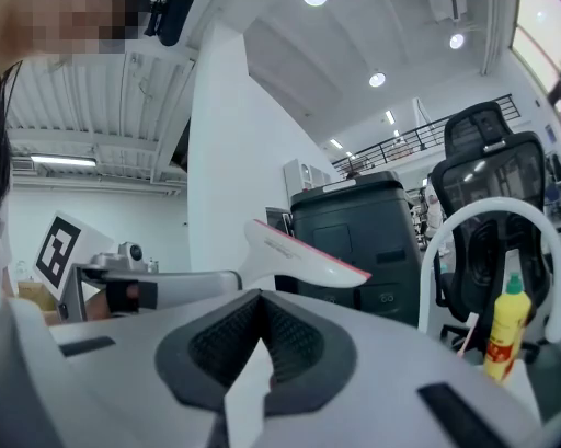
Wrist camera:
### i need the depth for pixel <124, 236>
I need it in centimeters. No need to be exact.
236 cm

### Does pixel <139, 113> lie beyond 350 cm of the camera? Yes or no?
No

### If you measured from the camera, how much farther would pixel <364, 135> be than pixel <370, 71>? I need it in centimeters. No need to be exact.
178 cm

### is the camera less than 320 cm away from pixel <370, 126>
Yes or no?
No

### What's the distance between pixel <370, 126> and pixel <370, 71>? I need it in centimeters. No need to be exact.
184 cm

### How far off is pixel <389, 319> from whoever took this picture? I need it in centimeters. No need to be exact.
54 cm

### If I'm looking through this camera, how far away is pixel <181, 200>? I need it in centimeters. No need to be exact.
329 cm

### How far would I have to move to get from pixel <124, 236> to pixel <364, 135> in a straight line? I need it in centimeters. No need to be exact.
724 cm

